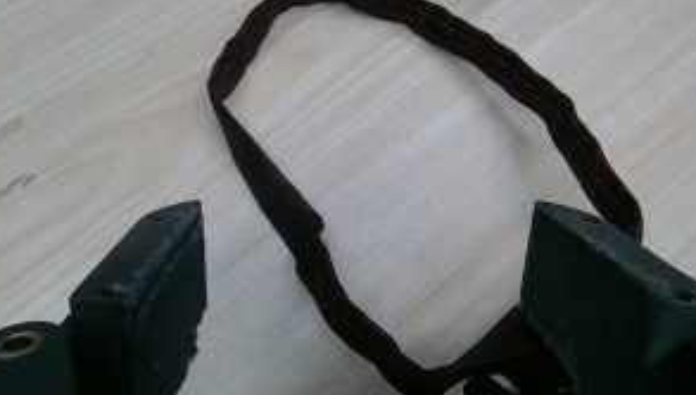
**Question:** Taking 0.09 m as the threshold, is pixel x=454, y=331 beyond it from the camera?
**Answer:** Yes.

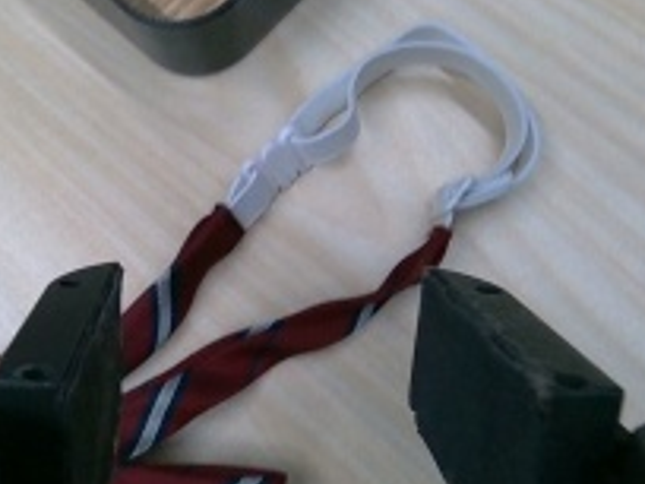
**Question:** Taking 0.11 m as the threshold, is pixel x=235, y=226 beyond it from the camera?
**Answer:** Yes.

